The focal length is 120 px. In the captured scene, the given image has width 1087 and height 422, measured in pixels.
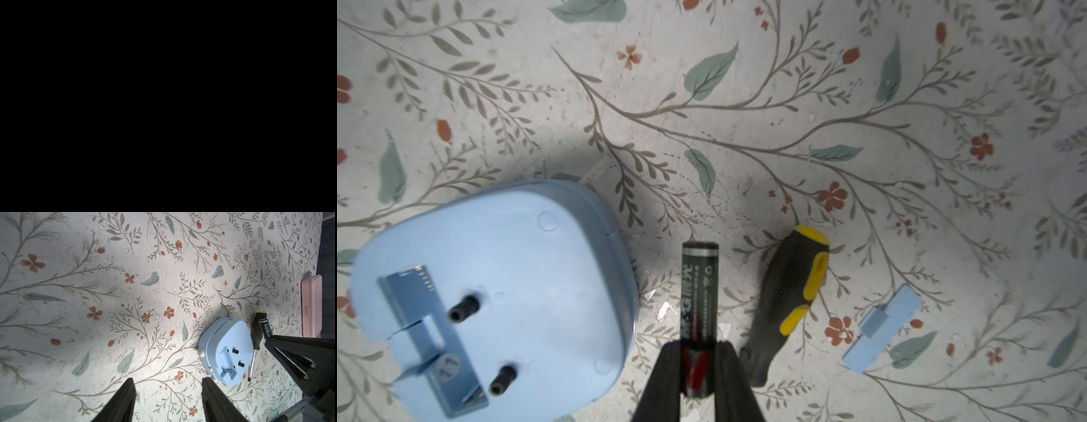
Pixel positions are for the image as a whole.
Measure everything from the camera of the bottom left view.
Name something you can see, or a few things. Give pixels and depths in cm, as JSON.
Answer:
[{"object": "alarm", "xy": [226, 350], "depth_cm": 17.9}]

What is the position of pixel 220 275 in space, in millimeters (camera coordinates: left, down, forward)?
(-98, -71, 214)

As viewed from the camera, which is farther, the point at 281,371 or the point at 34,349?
the point at 281,371

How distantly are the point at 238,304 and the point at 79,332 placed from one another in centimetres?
27.0

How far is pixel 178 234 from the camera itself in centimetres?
16.9

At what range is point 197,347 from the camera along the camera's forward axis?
19.8 cm

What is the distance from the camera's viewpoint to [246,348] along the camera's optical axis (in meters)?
0.197

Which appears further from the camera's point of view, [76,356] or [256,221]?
[256,221]

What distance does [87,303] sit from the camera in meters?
0.122

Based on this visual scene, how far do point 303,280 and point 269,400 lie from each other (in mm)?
377

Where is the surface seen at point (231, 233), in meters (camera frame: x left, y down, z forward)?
(-0.123, -0.149, 0.222)

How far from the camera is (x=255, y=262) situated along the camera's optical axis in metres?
0.264

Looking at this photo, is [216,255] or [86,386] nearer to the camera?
[86,386]

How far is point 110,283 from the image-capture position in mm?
131

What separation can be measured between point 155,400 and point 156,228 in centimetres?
21.8

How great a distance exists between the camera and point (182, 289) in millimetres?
177

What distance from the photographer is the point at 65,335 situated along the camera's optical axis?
11.4 centimetres
